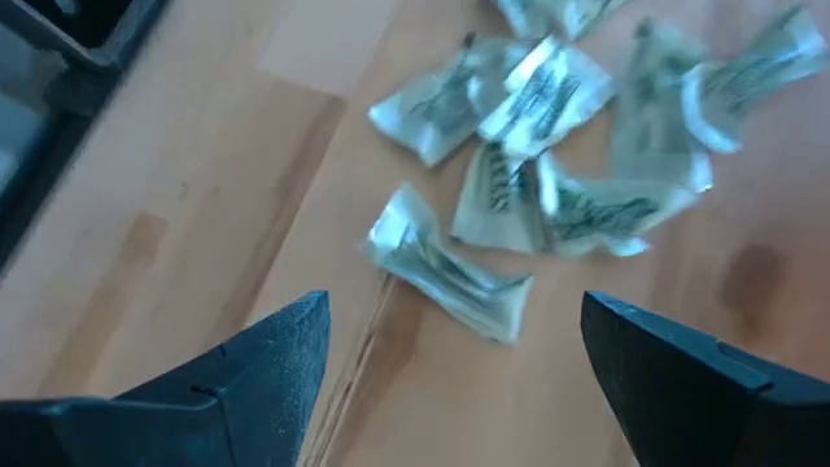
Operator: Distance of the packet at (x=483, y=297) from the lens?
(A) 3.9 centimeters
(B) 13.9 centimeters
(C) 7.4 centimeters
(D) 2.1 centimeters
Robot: B
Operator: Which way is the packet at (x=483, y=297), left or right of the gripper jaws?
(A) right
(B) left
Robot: A
